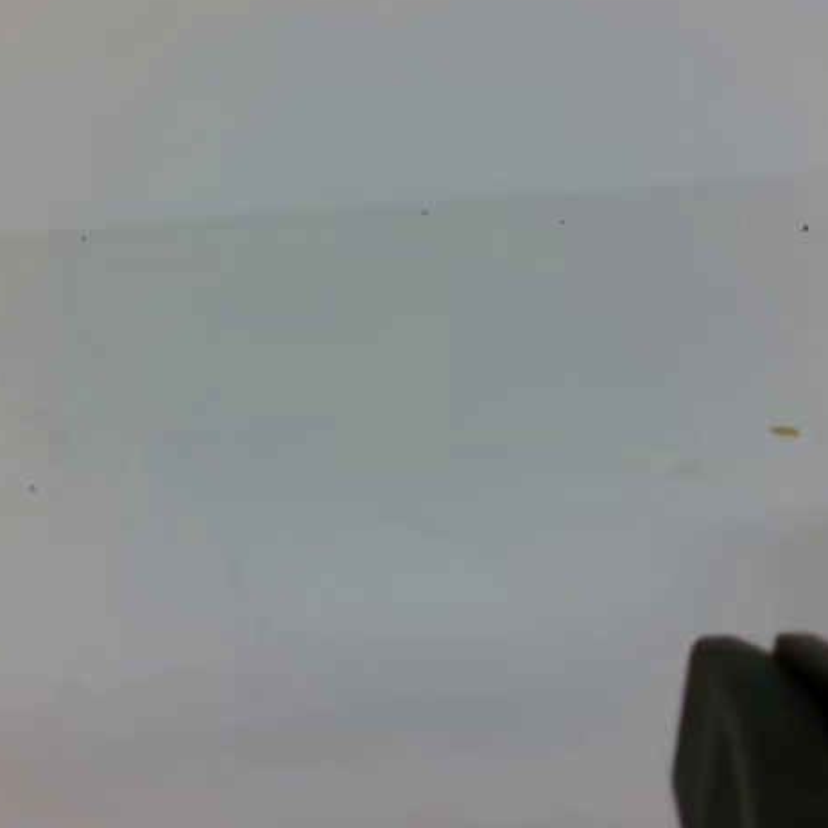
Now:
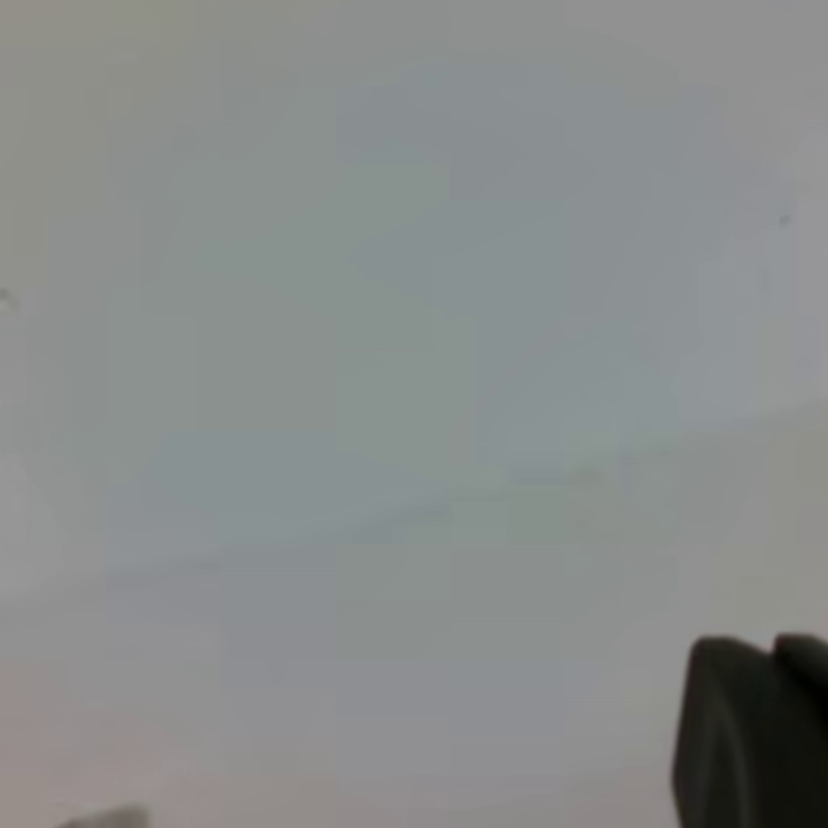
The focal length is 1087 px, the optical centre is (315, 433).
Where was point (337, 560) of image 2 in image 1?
[158, 272]
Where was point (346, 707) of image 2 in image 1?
[141, 397]
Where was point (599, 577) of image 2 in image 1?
[426, 322]
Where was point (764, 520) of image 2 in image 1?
[598, 293]
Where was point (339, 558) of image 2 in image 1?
[161, 270]
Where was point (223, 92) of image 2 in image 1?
out of view
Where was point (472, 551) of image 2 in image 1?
[302, 283]
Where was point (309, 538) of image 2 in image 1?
[131, 249]
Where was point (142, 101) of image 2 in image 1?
out of view
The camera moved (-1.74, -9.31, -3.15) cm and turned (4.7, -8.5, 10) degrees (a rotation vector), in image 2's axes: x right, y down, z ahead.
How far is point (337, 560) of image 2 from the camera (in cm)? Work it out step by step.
Match in image 1: (158, 272)
Lens distortion: small
Without the rotation = (158, 272) rotated by (-4.7, 8.5, -10) degrees = (303, 378)
Parallax in y = 378 - 560 = -182 px
Pixels from centre = 378 - 433 = -55 px
Depth = (focal length * move down - pixels from centre * move ahead) / parallax = (1087 * (-9.31) - (-55) * (-3.15)) / (-182) = (-10119.97 - 173.25) / (-182) = -10293.22 / (-182) = 56.6 cm
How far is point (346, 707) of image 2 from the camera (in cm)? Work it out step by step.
Match in image 1: (141, 397)
Lens distortion: small
Without the rotation = (141, 397) rotated by (-4.7, 8.5, -10) degrees = (307, 502)
Parallax in y = 502 - 707 = -205 px
Pixels from centre = 502 - 433 = 69 px
Depth = (focal length * move down - pixels from centre * move ahead) / parallax = (1087 * (-9.31) - 69 * (-3.15)) / (-205) = (-10119.97 - (-217.35)) / (-205) = -9902.62 / (-205) = 48.3 cm
